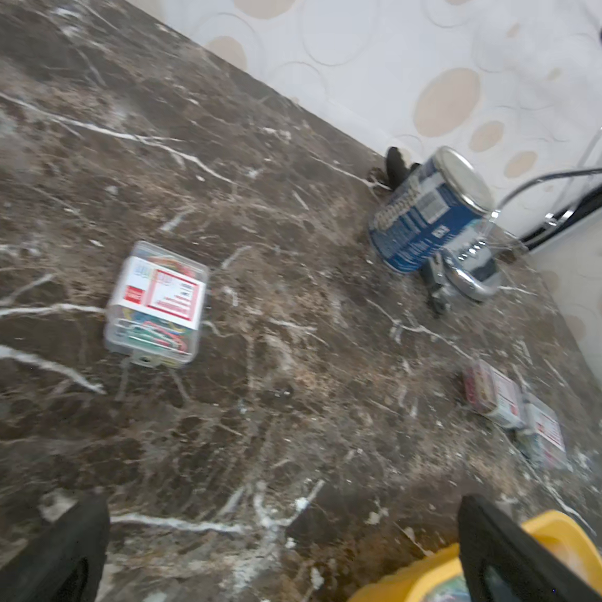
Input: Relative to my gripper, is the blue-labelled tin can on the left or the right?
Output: right
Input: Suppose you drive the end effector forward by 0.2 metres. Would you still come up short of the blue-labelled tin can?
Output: Yes.
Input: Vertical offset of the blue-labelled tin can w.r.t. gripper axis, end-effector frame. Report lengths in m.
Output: up 0.022
